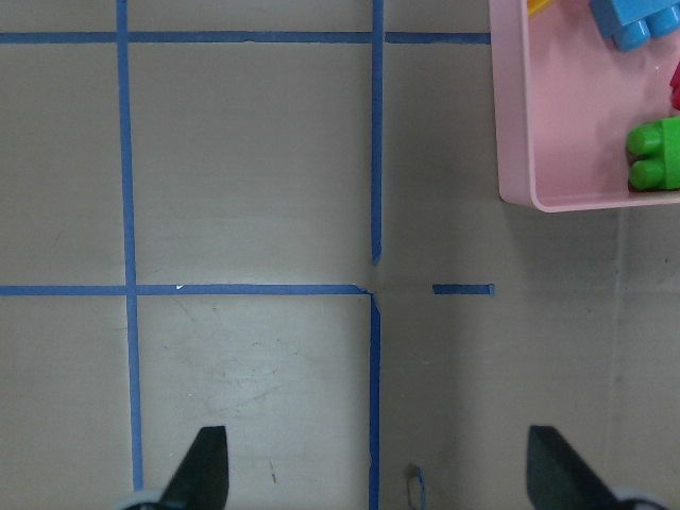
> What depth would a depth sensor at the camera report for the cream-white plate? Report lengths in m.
Not in frame.
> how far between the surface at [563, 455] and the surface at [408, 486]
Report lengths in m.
Approximately 0.418m.
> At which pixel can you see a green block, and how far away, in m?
[657, 154], 0.446m
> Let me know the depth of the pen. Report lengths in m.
Pen not visible.
